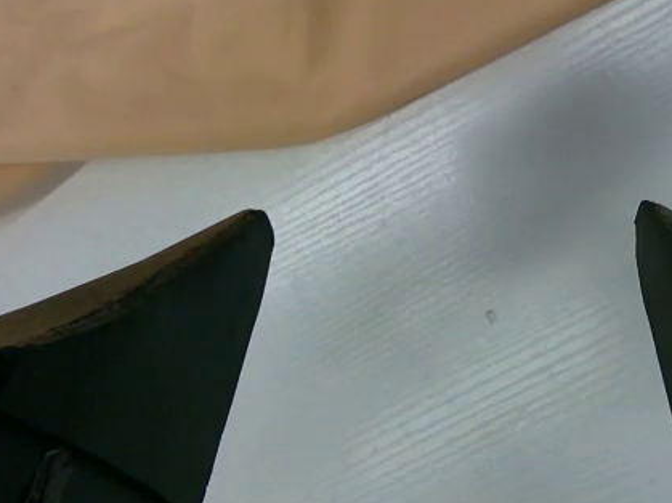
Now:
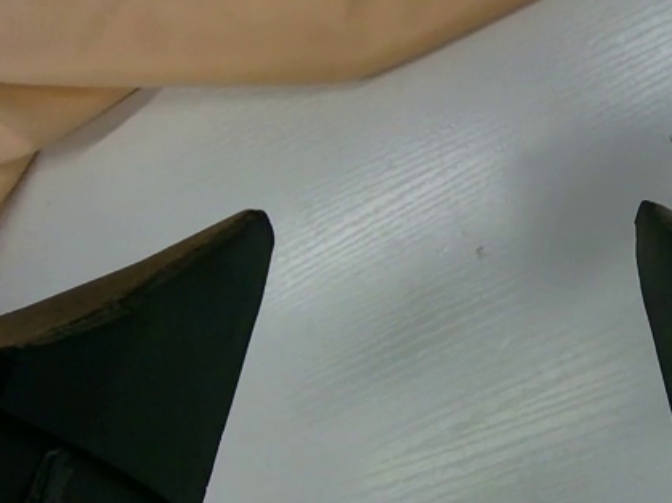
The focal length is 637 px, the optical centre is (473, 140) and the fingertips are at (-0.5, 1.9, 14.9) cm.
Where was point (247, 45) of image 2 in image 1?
[193, 107]
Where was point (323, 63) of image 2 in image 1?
[283, 126]
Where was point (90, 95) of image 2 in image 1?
[13, 169]
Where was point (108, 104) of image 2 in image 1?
[34, 176]
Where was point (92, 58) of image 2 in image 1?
[8, 133]
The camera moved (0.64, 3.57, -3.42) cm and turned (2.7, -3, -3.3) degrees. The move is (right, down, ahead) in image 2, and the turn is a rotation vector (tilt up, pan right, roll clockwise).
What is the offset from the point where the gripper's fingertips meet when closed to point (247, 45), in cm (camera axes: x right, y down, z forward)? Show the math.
Same point in image 1: (193, 107)
Lens distortion: small
Without the rotation = (193, 107) rotated by (-2.7, 3, 3.3) degrees = (234, 123)
Shift in y = 123 - 45 = 78 px
Pixels from centre = 123 - 140 = -17 px
Depth = (focal length * move down - pixels from centre * move ahead) / shift = (637 * 3.57 - (-17) * (-3.42)) / 78 = (2274.09 - 58.14) / 78 = 2215.95 / 78 = 28.4 cm
Right of the camera = (x - centre x) * depth / focal length = (247 - 473) * 28.4 / 637 = -10.1 cm
Down from the camera = (y - centre y) * depth / focal length = (45 - 140) * 28.4 / 637 = -4.2 cm
From the fingertips = (right, down, depth) - fingertips = (-10.1, -4.2, 28.4) - (-0.5, 1.9, 14.9) = (-9.6, -6.1, 13.5) cm
Between the fingers? no
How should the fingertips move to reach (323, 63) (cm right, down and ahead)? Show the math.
Same point in image 1: (283, 126)
Lens distortion: small
Without the rotation = (283, 126) rotated by (-2.7, 3, 3.3) degrees = (319, 146)
Shift in y = 146 - 63 = 83 px
Pixels from centre = 146 - 140 = 6 px
Depth = (focal length * move down - pixels from centre * move ahead) / shift = (637 * 3.57 - 6 * (-3.42)) / 83 = (2274.09 - (-20.52)) / 83 = 2294.61 / 83 = 27.6 cm
Right of the camera = (x - centre x) * depth / focal length = (323 - 473) * 27.6 / 637 = -6.5 cm
Down from the camera = (y - centre y) * depth / focal length = (63 - 140) * 27.6 / 637 = -3.3 cm
From the fingertips = (right, down, depth) - fingertips = (-6.5, -3.3, 27.6) - (-0.5, 1.9, 14.9) = (-6.0, -5.2, 12.7) cm
Between the fingers? no
